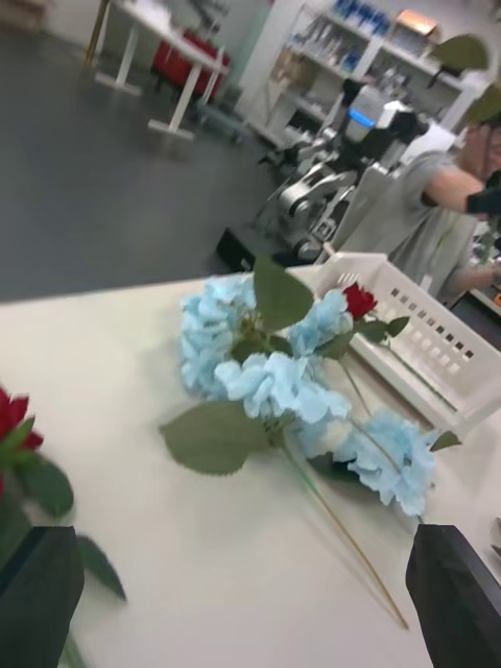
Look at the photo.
Input: I need the width of the bloom at (404, 462). (in millimetres) Digits only.
Output: 102
Input: the depth at the stem at (302, 472) (millimetres)? Digits only.
Output: 450
Input: What's the distance to the bloom at (404, 462) from the camera position (millimetres)? Digits only.
Output: 426
